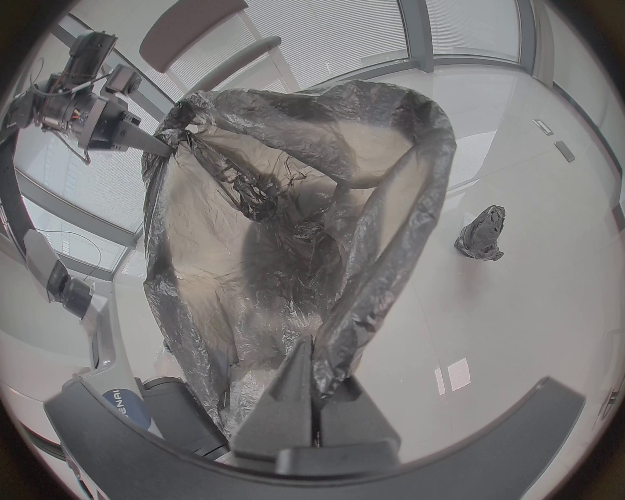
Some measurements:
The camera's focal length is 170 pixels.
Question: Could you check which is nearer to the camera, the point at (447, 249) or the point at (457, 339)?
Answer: point at (457, 339)

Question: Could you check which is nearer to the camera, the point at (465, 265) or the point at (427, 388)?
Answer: point at (427, 388)

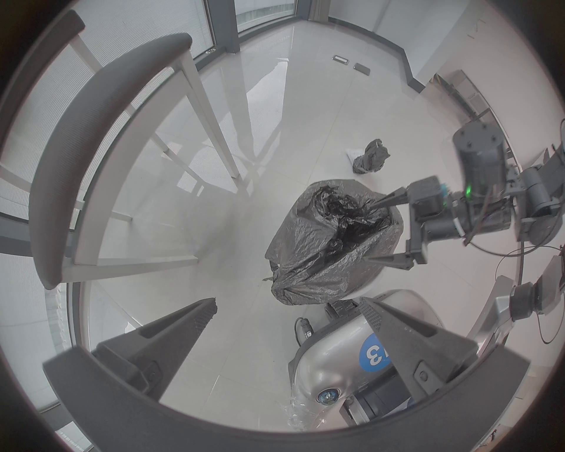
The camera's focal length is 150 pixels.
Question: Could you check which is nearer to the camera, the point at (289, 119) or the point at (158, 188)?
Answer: point at (158, 188)

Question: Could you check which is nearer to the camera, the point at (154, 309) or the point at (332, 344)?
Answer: point at (332, 344)

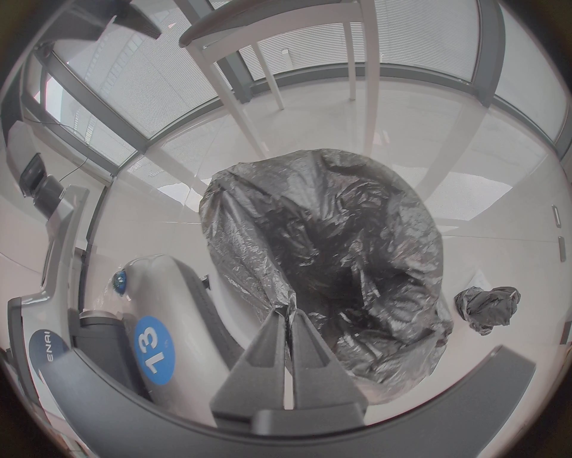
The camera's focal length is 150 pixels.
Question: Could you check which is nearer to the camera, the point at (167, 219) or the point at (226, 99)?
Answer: point at (226, 99)

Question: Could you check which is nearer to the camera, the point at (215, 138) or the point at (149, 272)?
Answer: point at (149, 272)

